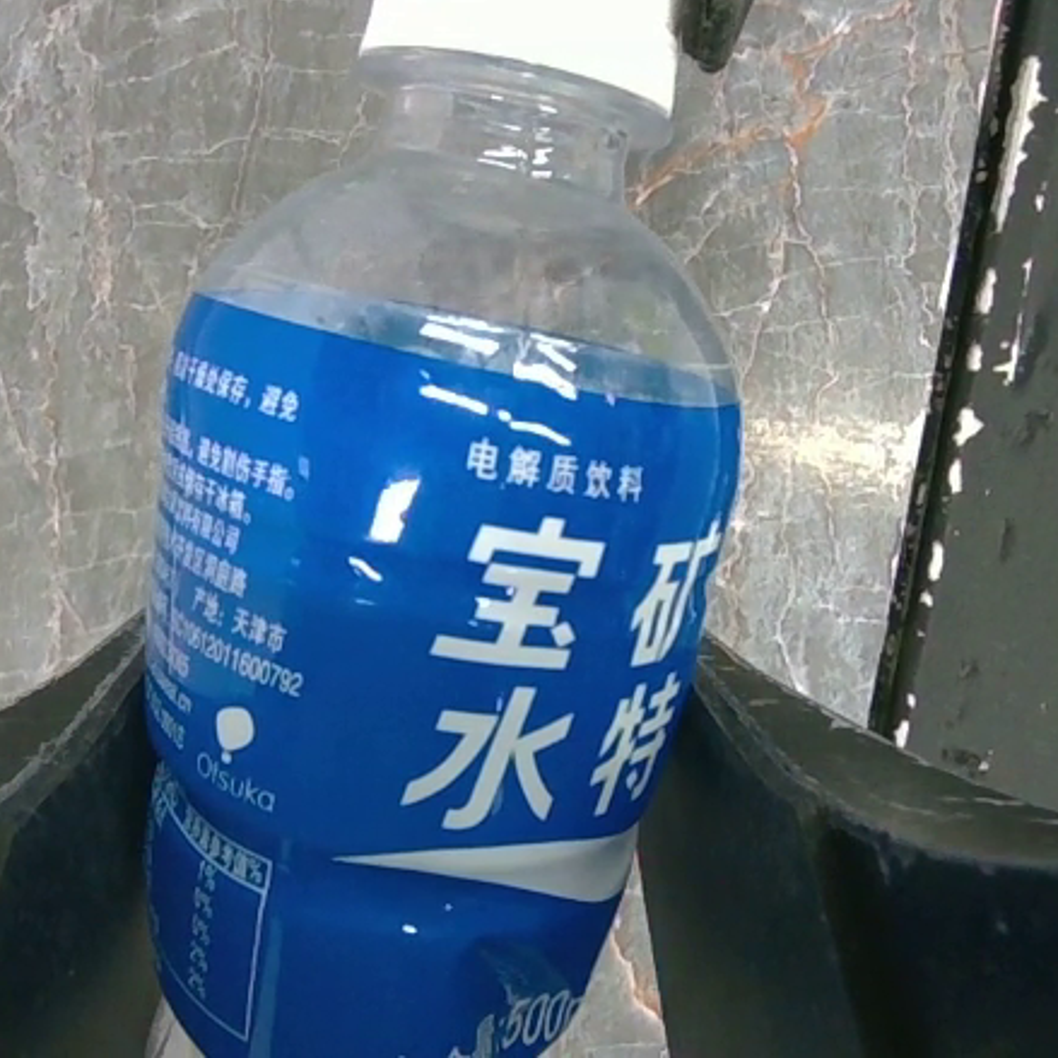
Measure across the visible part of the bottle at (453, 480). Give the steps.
Physical size ≈ 5.0 cm
Opposite edges: (164, 456), (728, 503)
Size in the image = √((728 − 164)² + (503 − 456)²) = 566 px
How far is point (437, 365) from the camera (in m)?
0.080
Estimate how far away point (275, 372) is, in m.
0.083
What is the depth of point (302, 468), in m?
0.082
